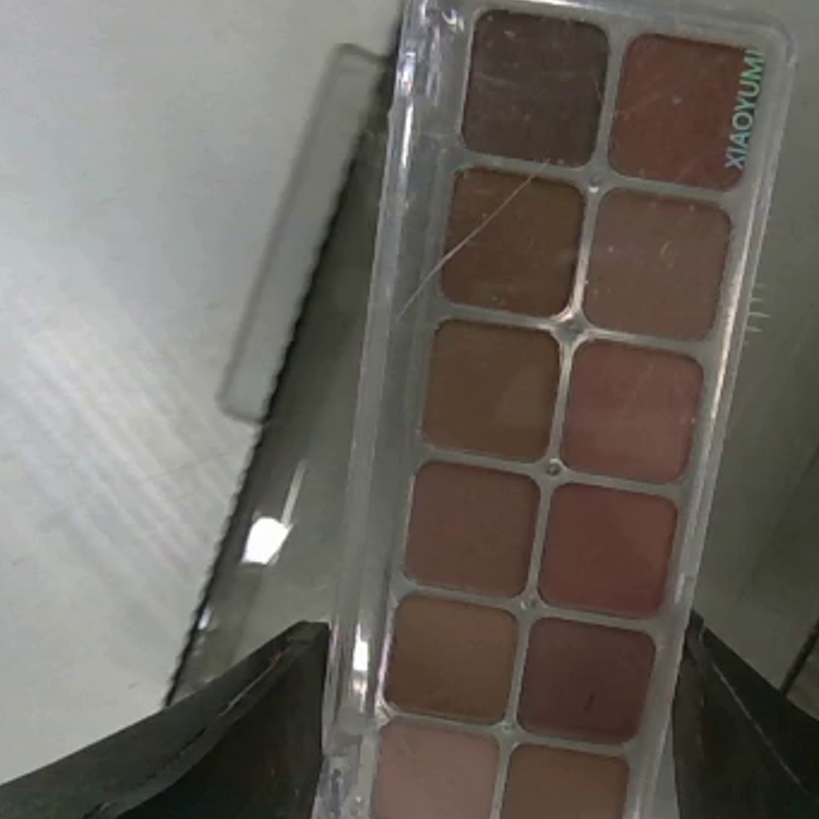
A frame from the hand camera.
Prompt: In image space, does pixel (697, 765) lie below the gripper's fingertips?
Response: yes

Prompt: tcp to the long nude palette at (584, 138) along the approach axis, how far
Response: about 1.4 in

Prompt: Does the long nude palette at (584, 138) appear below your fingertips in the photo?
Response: no

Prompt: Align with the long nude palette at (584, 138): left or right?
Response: right

